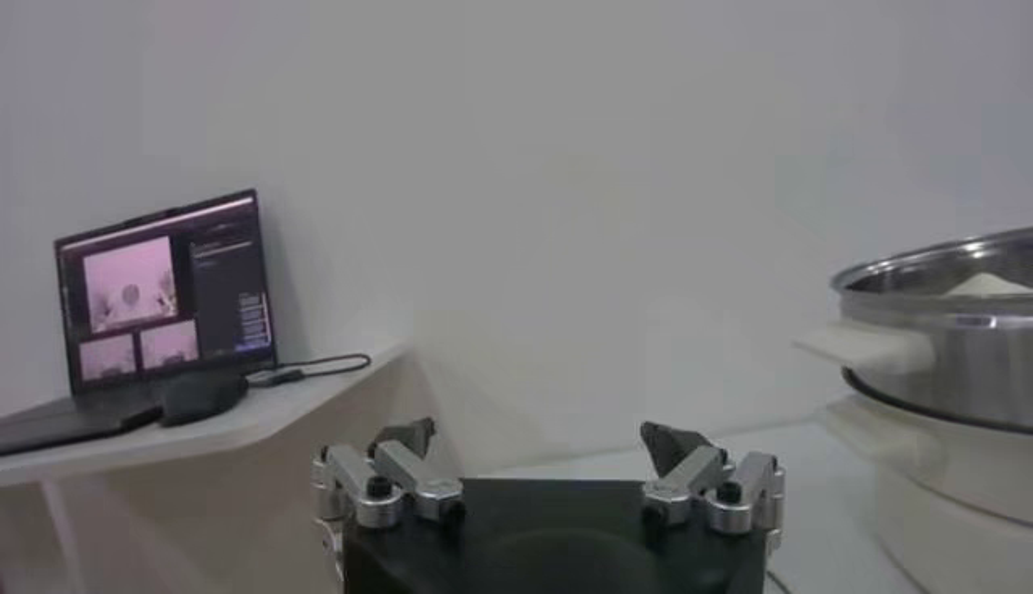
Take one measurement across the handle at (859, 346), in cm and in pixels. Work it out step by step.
Physical span ≈ 8.2 cm
Endpoints: (804, 337), (934, 359)
Span in the image = sqrt((934 - 804)^2 + (359 - 337)^2) = 132 px
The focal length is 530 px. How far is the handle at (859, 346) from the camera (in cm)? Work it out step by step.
Distance = focal length * physical span / span in the image = 530 * 8.2 / 132 = 32.9 cm
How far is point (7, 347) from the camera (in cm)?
89.3
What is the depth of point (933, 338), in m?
0.310
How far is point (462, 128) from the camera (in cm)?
71.8
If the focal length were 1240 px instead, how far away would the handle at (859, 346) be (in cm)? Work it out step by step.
Distance = focal length * physical span / span in the image = 1240 * 8.2 / 132 = 77.0 cm
